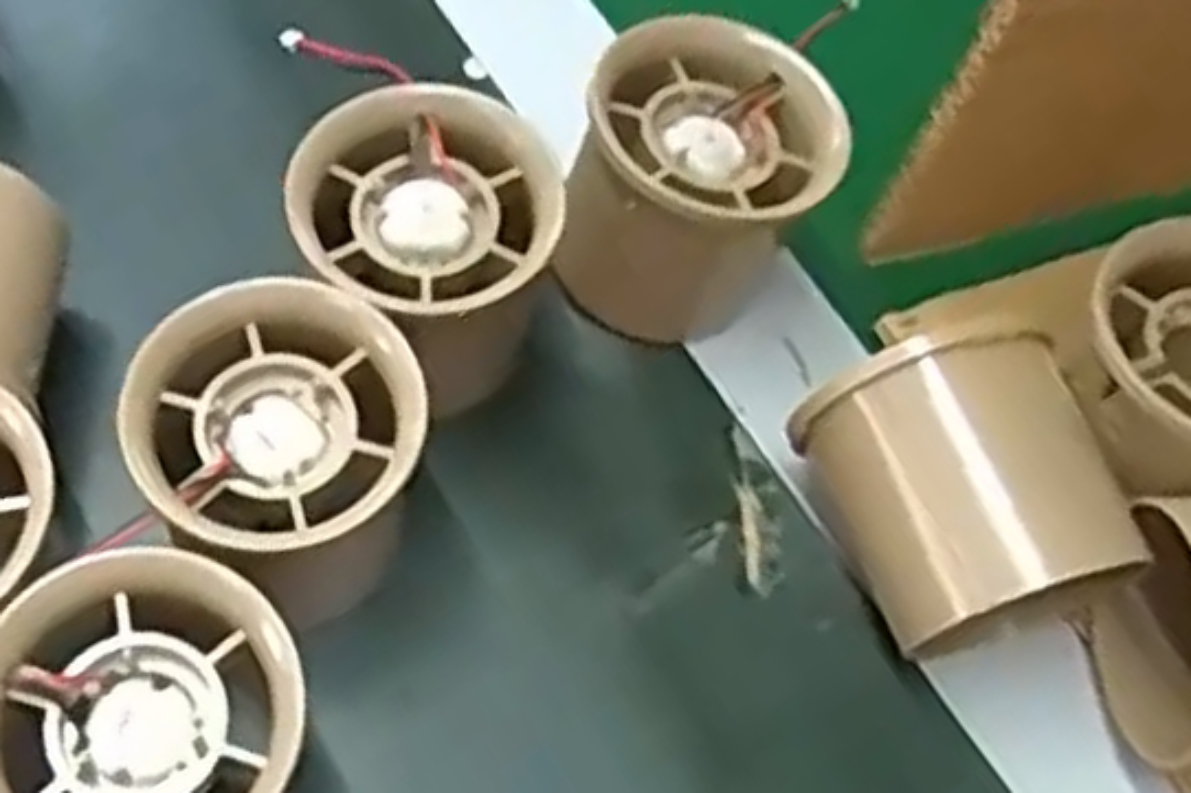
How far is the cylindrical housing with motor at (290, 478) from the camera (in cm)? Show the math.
Edge pixels: (300, 277), (300, 631)
Actual size ≈ 7.0 cm
Size in pixels = 631 − 277 = 354 px
Focal length ≈ 1490 px
Depth = focal length × actual size ÷ size in pixels = 1490 × 7.0 ÷ 354 = 29.5 cm
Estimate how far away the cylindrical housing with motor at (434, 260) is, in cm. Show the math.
Edge pixels: (308, 129), (510, 377)
Actual size ≈ 6.8 cm
Size in pixels = √((510 − 308)² + (377 − 129)²) = 320 px
Depth = focal length × actual size ÷ size in pixels = 1490 × 6.8 ÷ 320 = 31.7 cm
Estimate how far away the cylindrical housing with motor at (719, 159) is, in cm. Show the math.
Edge pixels: (696, 12), (696, 342)
Actual size ≈ 7.4 cm
Size in pixels = 342 − 12 = 330 px
Depth = focal length × actual size ÷ size in pixels = 1490 × 7.4 ÷ 330 = 33.4 cm
